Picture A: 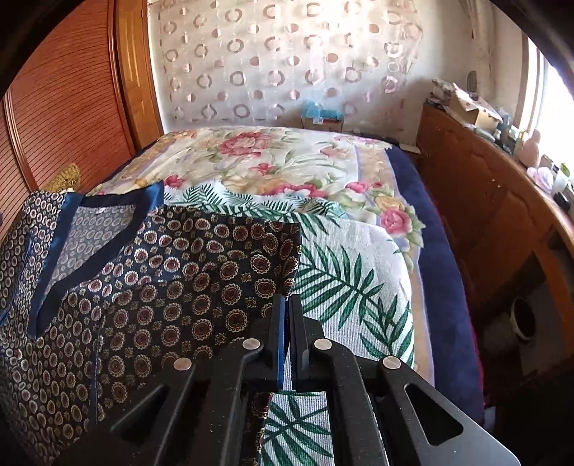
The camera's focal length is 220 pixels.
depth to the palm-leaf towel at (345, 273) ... 18.0 cm
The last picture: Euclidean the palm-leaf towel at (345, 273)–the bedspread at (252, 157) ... 82.1 cm
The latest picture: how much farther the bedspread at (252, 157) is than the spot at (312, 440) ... 77.5 cm
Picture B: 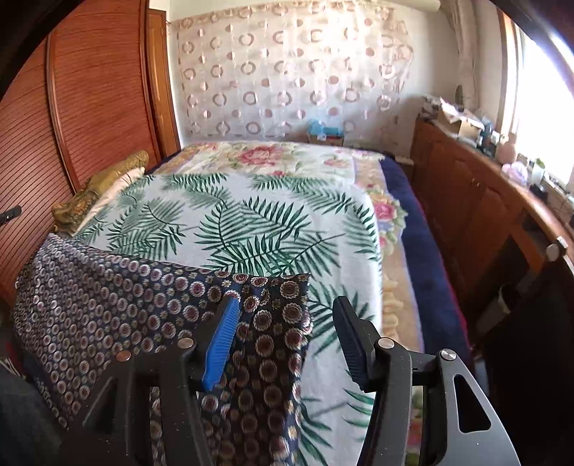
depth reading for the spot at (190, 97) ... 178.5 cm
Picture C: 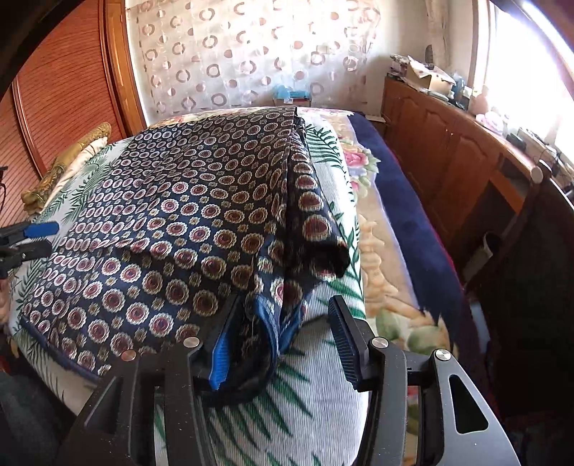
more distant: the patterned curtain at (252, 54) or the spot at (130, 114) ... The patterned curtain at (252, 54)
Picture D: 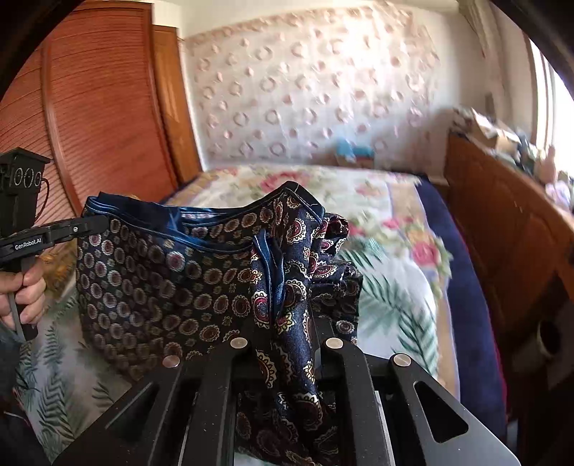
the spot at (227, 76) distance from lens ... 158.8 cm
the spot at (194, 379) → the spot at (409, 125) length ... 211.8 cm
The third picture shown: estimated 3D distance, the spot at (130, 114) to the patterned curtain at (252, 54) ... 116.1 cm
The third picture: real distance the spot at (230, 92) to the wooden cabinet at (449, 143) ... 184.7 cm
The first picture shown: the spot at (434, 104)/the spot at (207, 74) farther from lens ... The spot at (207, 74)
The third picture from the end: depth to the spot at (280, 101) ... 175.6 cm
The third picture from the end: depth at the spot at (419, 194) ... 168.3 cm
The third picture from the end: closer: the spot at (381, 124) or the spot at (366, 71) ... The spot at (366, 71)
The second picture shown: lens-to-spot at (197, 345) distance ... 7.4 cm
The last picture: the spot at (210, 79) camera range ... 162.1 cm
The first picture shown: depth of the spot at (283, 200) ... 63.6 cm
